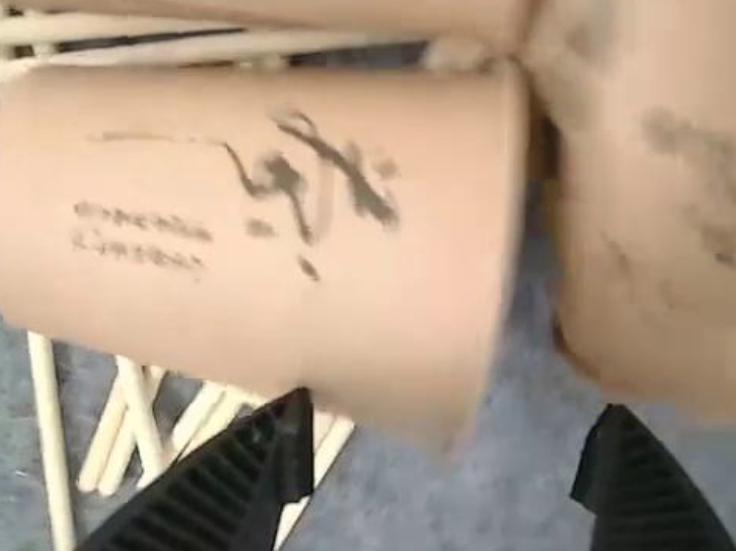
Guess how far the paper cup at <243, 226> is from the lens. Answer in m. 0.109
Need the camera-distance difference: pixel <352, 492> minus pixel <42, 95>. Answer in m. 0.086
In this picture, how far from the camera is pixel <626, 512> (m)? 0.097
